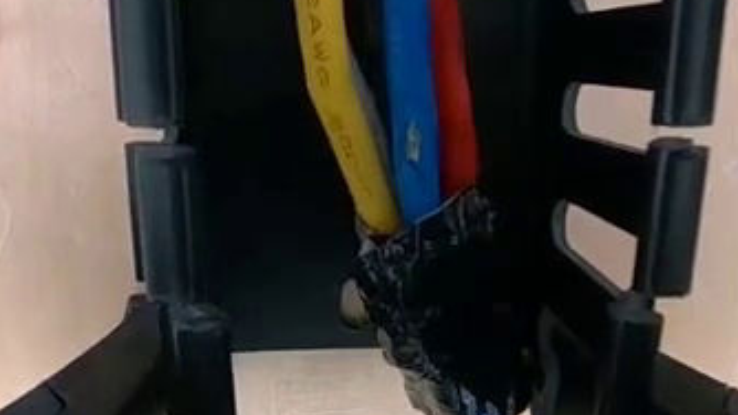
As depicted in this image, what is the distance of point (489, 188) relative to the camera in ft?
0.331

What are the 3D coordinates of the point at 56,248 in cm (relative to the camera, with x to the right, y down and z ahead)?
(-4.5, 0.6, 9.8)

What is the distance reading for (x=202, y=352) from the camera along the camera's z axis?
0.075 meters

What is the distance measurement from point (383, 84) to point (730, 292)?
65 millimetres

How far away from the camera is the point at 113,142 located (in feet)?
0.316

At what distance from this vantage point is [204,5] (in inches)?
3.60

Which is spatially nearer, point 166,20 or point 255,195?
point 166,20

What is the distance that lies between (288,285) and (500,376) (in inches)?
1.25

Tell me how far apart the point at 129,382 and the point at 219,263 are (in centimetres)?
3.0

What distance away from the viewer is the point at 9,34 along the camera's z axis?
0.300 feet

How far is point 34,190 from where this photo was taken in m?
0.096

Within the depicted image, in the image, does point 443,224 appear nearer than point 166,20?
No

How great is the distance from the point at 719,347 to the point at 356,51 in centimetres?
7.5

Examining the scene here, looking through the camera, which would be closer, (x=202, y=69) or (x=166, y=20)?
(x=166, y=20)

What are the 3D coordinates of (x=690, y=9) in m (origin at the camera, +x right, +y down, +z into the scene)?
(0.029, -0.018, 0.068)

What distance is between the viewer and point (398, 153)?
87 millimetres

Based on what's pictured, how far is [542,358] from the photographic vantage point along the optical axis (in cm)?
9.7

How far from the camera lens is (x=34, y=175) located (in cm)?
9.6

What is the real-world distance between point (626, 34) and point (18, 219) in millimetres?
81

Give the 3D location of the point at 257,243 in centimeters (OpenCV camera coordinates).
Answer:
(-1.6, 0.5, 10.1)

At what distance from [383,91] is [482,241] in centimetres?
2.2
